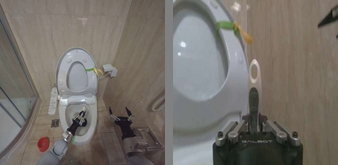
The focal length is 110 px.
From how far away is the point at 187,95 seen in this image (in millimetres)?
303

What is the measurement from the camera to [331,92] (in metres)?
0.52

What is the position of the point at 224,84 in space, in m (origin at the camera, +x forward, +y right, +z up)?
(0.381, -0.108, -0.005)

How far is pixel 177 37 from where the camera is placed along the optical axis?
0.38 meters

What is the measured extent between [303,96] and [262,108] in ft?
0.98

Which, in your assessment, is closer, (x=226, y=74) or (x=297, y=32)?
(x=226, y=74)

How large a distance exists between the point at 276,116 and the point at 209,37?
20.52 inches

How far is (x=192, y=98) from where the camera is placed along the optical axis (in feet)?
1.02

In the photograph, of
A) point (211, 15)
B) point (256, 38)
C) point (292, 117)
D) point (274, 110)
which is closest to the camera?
point (211, 15)

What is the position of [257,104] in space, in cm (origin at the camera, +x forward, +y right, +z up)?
(17.6, 0.3, -2.6)

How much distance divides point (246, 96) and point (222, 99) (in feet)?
0.32

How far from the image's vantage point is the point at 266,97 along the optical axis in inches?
31.24

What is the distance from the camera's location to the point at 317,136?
1.795 ft

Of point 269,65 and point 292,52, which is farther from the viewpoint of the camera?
point 269,65

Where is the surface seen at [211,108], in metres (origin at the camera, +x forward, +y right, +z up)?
(0.347, -0.141, -0.062)

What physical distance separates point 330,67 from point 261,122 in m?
0.50

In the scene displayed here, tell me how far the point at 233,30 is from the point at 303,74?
0.40 m

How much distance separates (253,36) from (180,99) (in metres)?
0.76

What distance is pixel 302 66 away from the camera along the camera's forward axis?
0.62 m

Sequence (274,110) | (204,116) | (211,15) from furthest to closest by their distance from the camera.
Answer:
(274,110) > (211,15) > (204,116)

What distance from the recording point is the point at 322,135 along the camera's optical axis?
0.53m

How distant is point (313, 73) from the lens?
0.58 metres

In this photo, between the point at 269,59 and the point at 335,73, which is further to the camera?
the point at 269,59
